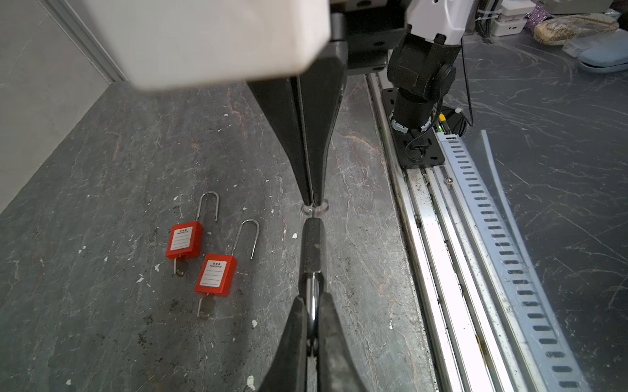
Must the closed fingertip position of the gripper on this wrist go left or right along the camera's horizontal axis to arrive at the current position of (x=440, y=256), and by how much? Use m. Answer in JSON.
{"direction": "right", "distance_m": 0.167}

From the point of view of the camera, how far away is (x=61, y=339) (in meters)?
0.279

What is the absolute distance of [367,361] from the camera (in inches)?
9.36

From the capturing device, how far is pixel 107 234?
0.358m

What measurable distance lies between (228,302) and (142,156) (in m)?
0.354

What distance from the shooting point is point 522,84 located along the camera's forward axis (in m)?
0.445

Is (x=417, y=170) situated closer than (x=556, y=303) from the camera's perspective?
No

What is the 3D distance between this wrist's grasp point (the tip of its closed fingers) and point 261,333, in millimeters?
211

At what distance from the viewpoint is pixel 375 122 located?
1.439 feet

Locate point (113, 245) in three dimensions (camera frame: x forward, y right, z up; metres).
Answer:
(0.345, -0.315, -0.088)

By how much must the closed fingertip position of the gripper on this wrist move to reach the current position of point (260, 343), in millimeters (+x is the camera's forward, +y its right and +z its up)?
(161, -61, -121)

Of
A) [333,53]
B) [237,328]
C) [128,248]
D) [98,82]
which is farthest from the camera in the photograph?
[98,82]

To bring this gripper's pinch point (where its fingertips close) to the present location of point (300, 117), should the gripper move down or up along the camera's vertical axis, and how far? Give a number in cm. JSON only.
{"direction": "up", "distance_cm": 8.1}

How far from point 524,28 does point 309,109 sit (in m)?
0.773

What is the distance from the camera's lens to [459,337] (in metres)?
0.241

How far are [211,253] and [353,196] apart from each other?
22.0cm

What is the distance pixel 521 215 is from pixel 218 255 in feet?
1.373

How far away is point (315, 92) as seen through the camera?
9.7 centimetres

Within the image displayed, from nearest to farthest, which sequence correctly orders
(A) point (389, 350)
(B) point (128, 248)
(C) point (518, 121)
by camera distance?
(A) point (389, 350), (B) point (128, 248), (C) point (518, 121)

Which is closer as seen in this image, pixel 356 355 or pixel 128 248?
pixel 356 355

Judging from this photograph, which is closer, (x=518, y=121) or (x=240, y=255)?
(x=240, y=255)

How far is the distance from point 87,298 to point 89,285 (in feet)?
0.060

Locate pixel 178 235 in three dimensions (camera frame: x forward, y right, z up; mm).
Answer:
(321, -197, -68)

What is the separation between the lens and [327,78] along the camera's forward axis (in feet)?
0.307

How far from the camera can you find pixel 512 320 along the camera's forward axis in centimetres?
24.2

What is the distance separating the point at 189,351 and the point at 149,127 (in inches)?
17.64

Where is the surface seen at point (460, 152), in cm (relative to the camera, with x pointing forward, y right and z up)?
(37.2, 24.9, 5.3)
